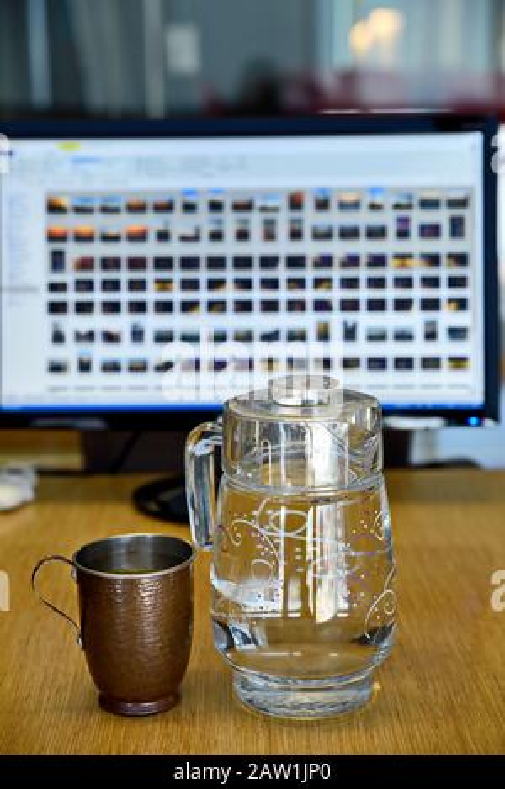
Estimate the real-world distance between the glass water pitcher located at (x=295, y=544) and the copper mug located at (x=133, y=618). (in m)
About 0.11 m.

What is the distance between the camera and the glass water pitcher located at (x=295, y=544) in m?
About 1.15 m.

Is the point at (x=29, y=312) further away from the camera than the copper mug located at (x=133, y=618)?
Yep.

At what distance from the camera does the glass pitcher lid located at (x=302, y=434) appear in m?
About 1.16 m.

Guess how far the glass pitcher handle located at (x=202, y=480) is from the lens. (in m)
About 1.25 m.

Taking depth into account, what's the distance between the glass pitcher handle located at (x=202, y=480) and the glass pitcher lid located at (x=302, y=434) in m?
About 0.12 m.

how far is it the point at (x=192, y=217) to the point at (x=255, y=653)
(in m)
About 0.57 m.

What's the distance to the point at (x=255, y=653) from the camera position in m?
About 1.17 m.

